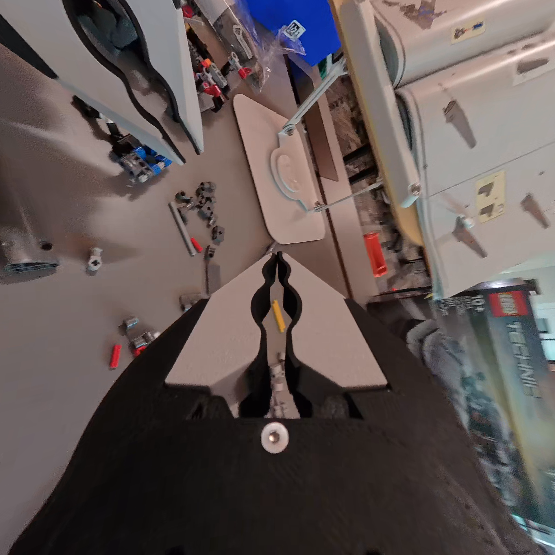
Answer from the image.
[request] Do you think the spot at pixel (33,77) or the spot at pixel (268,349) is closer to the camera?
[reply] The spot at pixel (33,77).
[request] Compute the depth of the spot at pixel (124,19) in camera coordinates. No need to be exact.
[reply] Roughly 19 centimeters.
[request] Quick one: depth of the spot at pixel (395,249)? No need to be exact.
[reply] Roughly 360 centimeters.
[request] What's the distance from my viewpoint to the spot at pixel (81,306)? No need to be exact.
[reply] Roughly 16 centimeters.
